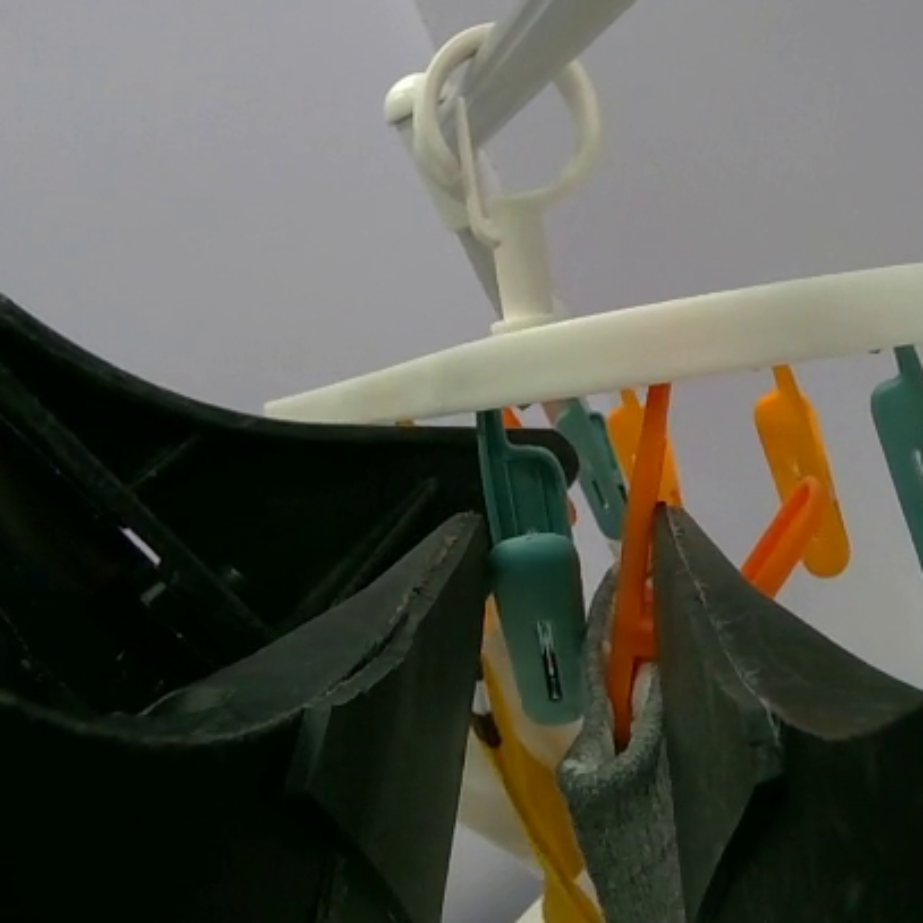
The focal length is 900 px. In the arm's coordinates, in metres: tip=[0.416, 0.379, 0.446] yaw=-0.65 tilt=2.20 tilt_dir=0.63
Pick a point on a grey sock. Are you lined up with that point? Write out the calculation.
Grey sock: at (617, 792)
Where the gripper would land if lowered straight down: (611, 632)
Offset right in the image ≈ -0.005 m
Offset up in the image ≈ -0.023 m
Image right, in the arm's axes = (cos(yaw), sin(yaw)) = (cos(-0.65), sin(-0.65)) = (0.796, -0.605)
Image up, in the arm's axes = (-sin(yaw), cos(yaw)) = (0.605, 0.796)
Move = offset right × image right + offset up × image up = -0.005 × (0.796, -0.605) + (-0.023) × (0.605, 0.796) = (-0.018, -0.015) m
New position = tip + move = (0.416, 0.379) + (-0.018, -0.015) = (0.398, 0.364) m
Length of the move = √((-0.018)² + (-0.015)²) = 0.023 m
Lined up (within 0.02 m)? 0.023 ≥ 0.02, so no
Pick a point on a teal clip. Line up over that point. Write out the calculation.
Teal clip: at (536, 561)
Where the gripper would land if lowered straight down: (611, 632)
Offset right in the image ≈ -0.008 m
Offset up in the image ≈ 0.004 m
Image right, in the arm's axes = (cos(yaw), sin(yaw)) = (cos(-0.65), sin(-0.65)) = (0.796, -0.605)
Image up, in the arm's axes = (-sin(yaw), cos(yaw)) = (0.605, 0.796)
Move = offset right × image right + offset up × image up = -0.008 × (0.796, -0.605) + 0.004 × (0.605, 0.796) = (-0.004, 0.008) m
New position = tip + move = (0.416, 0.379) + (-0.004, 0.008) = (0.412, 0.387) m
Length of the move = √((-0.004)² + 0.008²) = 0.009 m
Lined up already (within 0.02 m)? 0.009 < 0.02, so yes
